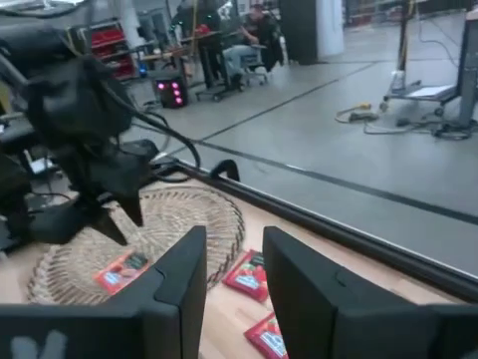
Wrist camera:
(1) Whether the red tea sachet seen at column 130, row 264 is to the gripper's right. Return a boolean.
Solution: false
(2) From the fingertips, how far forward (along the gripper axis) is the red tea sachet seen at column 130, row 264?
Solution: 12.9 inches
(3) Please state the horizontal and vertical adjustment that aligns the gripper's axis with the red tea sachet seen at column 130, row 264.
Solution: 4.9 inches left, 9.4 inches down
